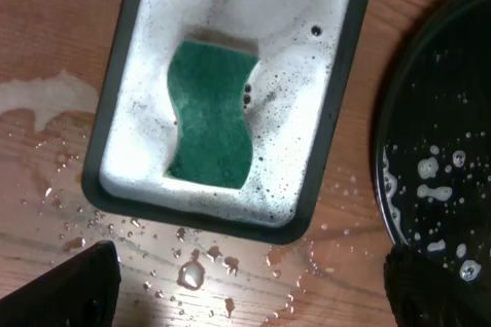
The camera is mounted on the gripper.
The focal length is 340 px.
Which way is the green sponge from the fingertips, left or right, and how far? No need to be exact.
=> 3 cm left.
Give the along-axis distance from the fingertip plane to the green sponge. No need to be exact.
=> Around 18 cm.
gripper has to go left to reach the black tray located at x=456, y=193?
=> Nope.
